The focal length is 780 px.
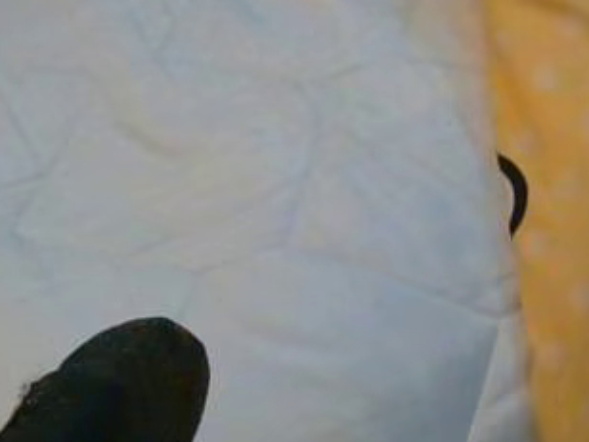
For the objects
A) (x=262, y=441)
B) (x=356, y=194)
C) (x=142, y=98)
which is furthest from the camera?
(x=142, y=98)

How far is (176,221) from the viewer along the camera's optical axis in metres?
0.34

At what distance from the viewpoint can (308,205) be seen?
328 millimetres

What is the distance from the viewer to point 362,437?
288 mm

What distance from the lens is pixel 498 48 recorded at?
33.1 centimetres

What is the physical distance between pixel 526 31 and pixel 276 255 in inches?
5.43

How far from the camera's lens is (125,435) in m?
0.08

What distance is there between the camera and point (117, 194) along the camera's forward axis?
351 millimetres

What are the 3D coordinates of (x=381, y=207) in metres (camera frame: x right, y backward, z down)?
(0.036, -0.322, -0.005)

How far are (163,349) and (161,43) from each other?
33.1cm

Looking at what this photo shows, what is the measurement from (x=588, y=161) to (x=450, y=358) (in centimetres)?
9.5

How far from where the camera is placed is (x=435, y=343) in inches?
11.76

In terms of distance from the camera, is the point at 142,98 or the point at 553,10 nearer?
the point at 553,10

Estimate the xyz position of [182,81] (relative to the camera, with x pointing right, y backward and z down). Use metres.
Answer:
(-0.052, -0.385, -0.065)

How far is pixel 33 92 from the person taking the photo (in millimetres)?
402

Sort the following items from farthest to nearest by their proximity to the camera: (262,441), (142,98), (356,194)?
(142,98) → (356,194) → (262,441)

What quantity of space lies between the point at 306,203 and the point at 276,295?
0.04 meters

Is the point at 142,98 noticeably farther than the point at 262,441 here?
Yes

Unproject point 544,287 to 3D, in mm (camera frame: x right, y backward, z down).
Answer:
(98, -299, 26)

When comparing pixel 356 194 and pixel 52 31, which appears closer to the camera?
pixel 356 194

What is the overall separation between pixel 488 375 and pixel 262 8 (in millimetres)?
216

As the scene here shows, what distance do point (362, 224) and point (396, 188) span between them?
0.02m

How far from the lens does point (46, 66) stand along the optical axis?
413 mm
